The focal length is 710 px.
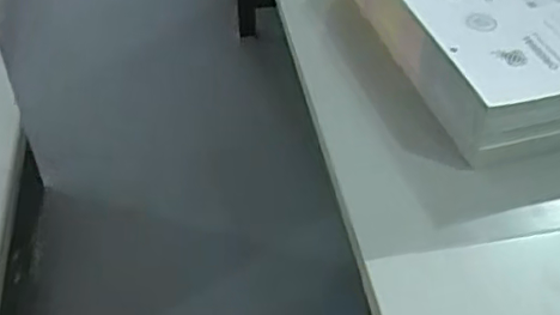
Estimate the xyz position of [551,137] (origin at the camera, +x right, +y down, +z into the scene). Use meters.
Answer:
(0.217, -0.016, 0.555)

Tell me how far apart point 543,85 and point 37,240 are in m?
1.100

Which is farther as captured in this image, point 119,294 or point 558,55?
point 119,294

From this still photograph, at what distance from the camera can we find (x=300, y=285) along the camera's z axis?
1.355 meters

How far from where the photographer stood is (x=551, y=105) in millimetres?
532

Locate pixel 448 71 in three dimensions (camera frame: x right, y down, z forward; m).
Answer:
(0.139, -0.071, 0.575)

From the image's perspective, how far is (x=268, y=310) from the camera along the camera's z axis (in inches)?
52.76

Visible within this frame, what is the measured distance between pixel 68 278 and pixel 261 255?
0.355 meters

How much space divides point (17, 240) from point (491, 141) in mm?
1065

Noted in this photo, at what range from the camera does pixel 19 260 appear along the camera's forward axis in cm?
134.8

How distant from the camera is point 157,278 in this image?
4.582ft

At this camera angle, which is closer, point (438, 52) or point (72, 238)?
point (438, 52)

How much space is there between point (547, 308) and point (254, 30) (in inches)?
57.89

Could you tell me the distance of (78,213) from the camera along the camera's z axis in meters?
1.442

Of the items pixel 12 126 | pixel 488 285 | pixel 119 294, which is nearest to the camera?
pixel 488 285

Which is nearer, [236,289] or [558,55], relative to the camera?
[558,55]

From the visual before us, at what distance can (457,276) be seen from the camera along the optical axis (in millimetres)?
484

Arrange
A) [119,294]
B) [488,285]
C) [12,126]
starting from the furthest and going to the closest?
[119,294]
[12,126]
[488,285]

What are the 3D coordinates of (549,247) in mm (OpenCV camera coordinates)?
(197, 66, 508)

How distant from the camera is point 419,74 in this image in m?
0.623

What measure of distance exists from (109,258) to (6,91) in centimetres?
38.4

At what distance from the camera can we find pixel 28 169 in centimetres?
137.2

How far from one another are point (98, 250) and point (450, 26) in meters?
0.992
